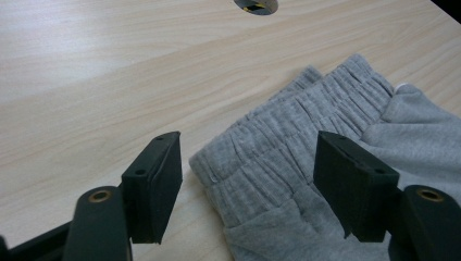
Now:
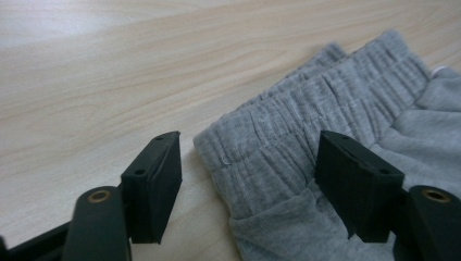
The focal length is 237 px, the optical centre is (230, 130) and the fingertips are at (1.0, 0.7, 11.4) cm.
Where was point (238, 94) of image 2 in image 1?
[227, 118]
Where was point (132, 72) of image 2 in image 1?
[134, 106]
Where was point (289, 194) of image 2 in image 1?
[269, 206]
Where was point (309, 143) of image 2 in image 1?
[293, 154]
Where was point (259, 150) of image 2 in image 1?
[240, 169]
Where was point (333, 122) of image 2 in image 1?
[310, 136]
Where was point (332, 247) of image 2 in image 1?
[316, 251]
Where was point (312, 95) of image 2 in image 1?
[289, 113]
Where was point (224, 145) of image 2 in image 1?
[211, 166]
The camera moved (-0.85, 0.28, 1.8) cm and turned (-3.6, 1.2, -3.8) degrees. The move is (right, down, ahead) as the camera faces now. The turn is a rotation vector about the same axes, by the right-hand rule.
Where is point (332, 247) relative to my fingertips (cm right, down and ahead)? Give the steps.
Match in image 1: (316, 251)
Lens distortion: small
Without the rotation = (316, 251) rotated by (3.6, -1.2, 3.8) degrees = (301, 237)
Parallax in x = 301 − 332 = -31 px
Pixels from centre = 301 − 230 = 71 px
Depth = (focal length × move right − pixels from centre × move ahead) / parallax = (237 × (-0.85) − 71 × 1.8) / (-31) = (-201.45 − 127.8) / (-31) = -329.25 / (-31) = 10.6 cm
Right of the camera = (x − centre x) × depth / focal length = (332 − 230) × 10.6 / 237 = 4.6 cm
Down from the camera = (y − centre y) × depth / focal length = (247 − 130) × 10.6 / 237 = 5.2 cm
From the fingertips = (right, down, depth) − fingertips = (4.6, 5.2, 10.6) − (1.0, 0.7, 11.4) = (3.6, 4.5, -0.8) cm
If I closed now, would that point be between the fingertips? no
